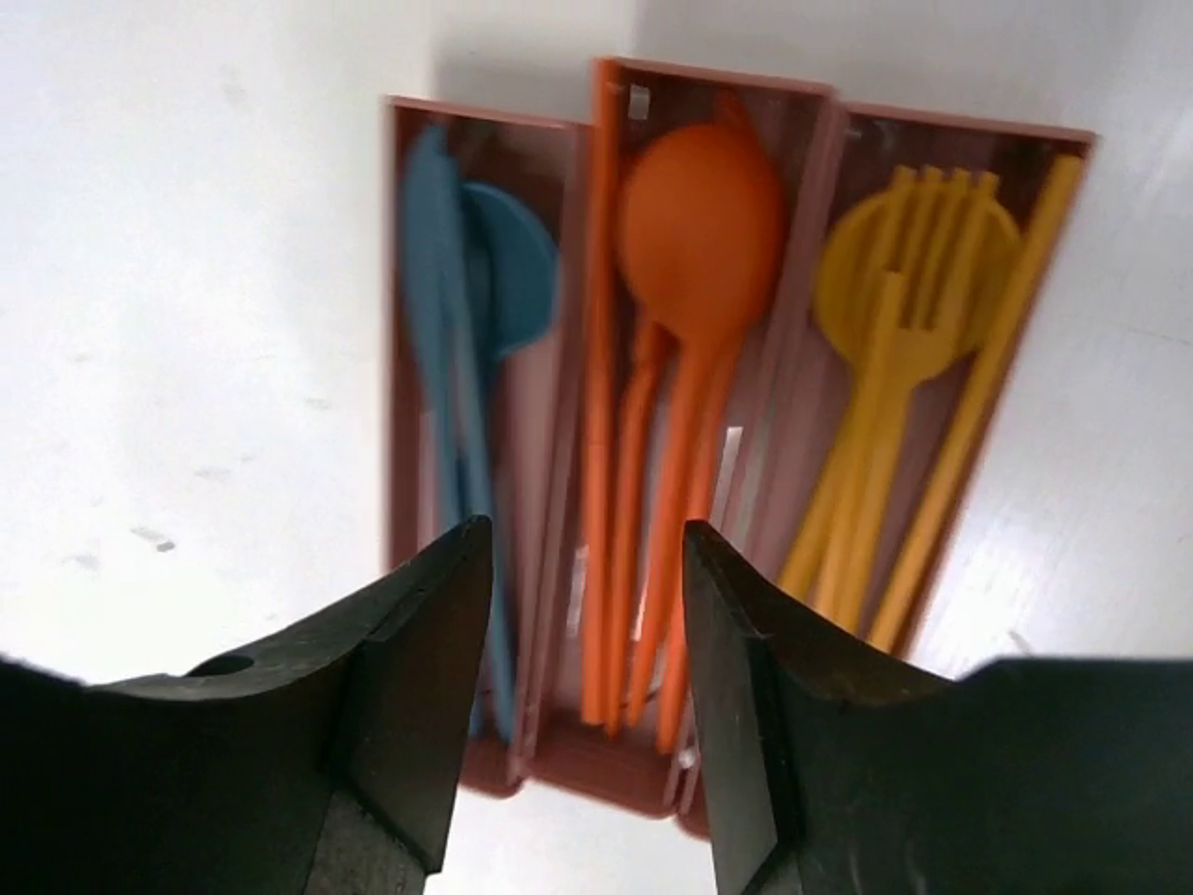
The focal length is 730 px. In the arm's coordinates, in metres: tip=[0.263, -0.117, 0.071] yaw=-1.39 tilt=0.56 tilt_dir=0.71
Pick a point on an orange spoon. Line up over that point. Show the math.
Orange spoon: at (701, 196)
Where the gripper would land: (642, 455)
Offset right in the image ~ 0.015 m
Offset up in the image ~ 0.064 m
Image right, in the arm's axes = (cos(yaw), sin(yaw)) = (cos(-1.39), sin(-1.39)) = (0.180, -0.984)
Image up, in the arm's axes = (-sin(yaw), cos(yaw)) = (0.984, 0.180)
Move = offset right * image right + offset up * image up = 0.015 * (0.180, -0.984) + 0.064 * (0.984, 0.180) = (0.066, -0.003) m
New position = tip + move = (0.263, -0.117) + (0.066, -0.003) = (0.329, -0.120) m
Length of the move = sqrt(0.066**2 + (-0.003)**2) = 0.066 m
Lined up to begin with (within 0.02 m)? 0.066 >= 0.02, so no
